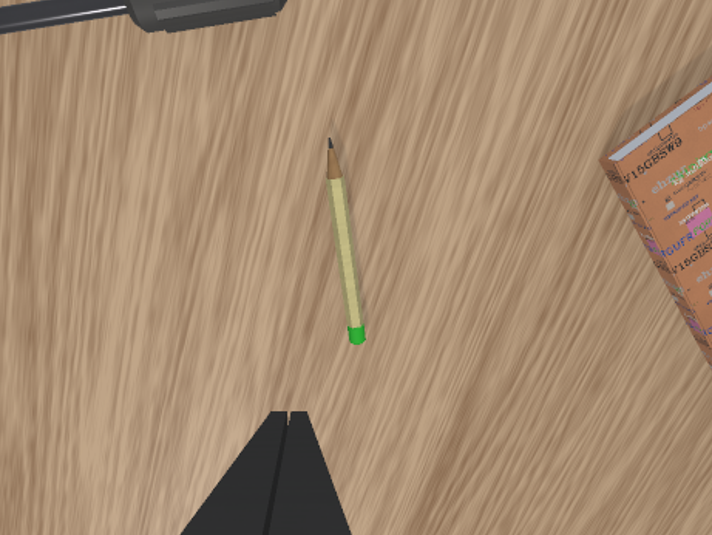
Estimate the true distance between the pencil at x=345, y=248 and the screwdriver at x=149, y=0. In cm, please.
Answer:
12.2 centimetres
Could you estimate how far the pencil at x=345, y=248 is from the camera, in cm?
Answer:
21.9 centimetres
What distance is the screwdriver at x=149, y=0 from the camera at, in cm?
Answer:
16.0 centimetres
The point at x=644, y=344 is further than the point at x=14, y=214 by how much, in cm?
Answer:
7.2 centimetres
Need the camera-distance difference: the point at x=419, y=507 minus the point at x=555, y=173. In cm, please.
Answer:
6.9 centimetres
